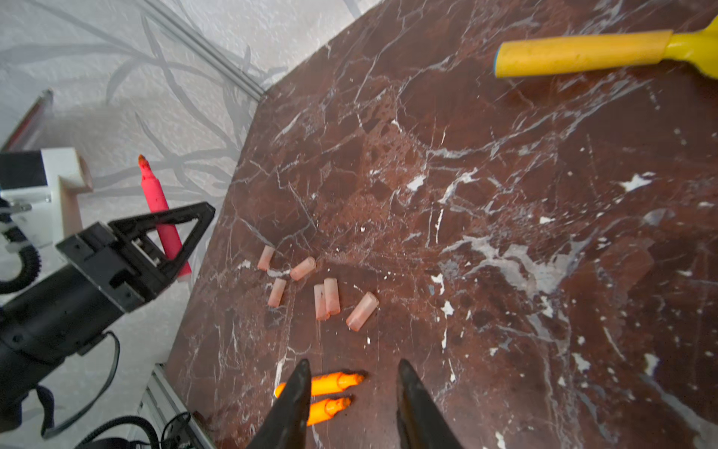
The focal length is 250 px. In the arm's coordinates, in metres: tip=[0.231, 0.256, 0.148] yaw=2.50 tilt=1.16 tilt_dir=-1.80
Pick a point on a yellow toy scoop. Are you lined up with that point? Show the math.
Yellow toy scoop: at (572, 53)
Where the gripper would land if it went straight down: (474, 376)
Offset right in the image ≈ 0.130 m
Offset up in the image ≈ 0.195 m
Image right, in the arm's axes = (cos(yaw), sin(yaw)) = (cos(2.50), sin(2.50)) = (-0.801, 0.598)
Image up, in the arm's axes = (-sin(yaw), cos(yaw)) = (-0.598, -0.801)
Move = offset right · image right + offset up · image up = 0.130 · (-0.801, 0.598) + 0.195 · (-0.598, -0.801) = (-0.221, -0.078) m
New position = tip + move = (0.231, 0.256) + (-0.221, -0.078) = (0.010, 0.178) m
Length of the move = √((-0.221)² + (-0.078)²) = 0.234 m
Lined up (within 0.02 m)? 0.234 ≥ 0.02, so no
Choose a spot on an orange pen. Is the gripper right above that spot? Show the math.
Orange pen: at (330, 384)
Where the gripper would land if it went straight down: (474, 376)
Offset right in the image ≈ -0.130 m
Offset up in the image ≈ -0.003 m
Image right, in the arm's axes = (cos(yaw), sin(yaw)) = (cos(2.50), sin(2.50)) = (-0.801, 0.598)
Image up, in the arm's axes = (-sin(yaw), cos(yaw)) = (-0.598, -0.801)
Move = offset right · image right + offset up · image up = -0.130 · (-0.801, 0.598) + (-0.003) · (-0.598, -0.801) = (0.106, -0.075) m
New position = tip + move = (0.231, 0.256) + (0.106, -0.075) = (0.337, 0.181) m
Length of the move = √(0.106² + (-0.075)²) = 0.130 m
Lined up (within 0.02 m)? 0.130 ≥ 0.02, so no
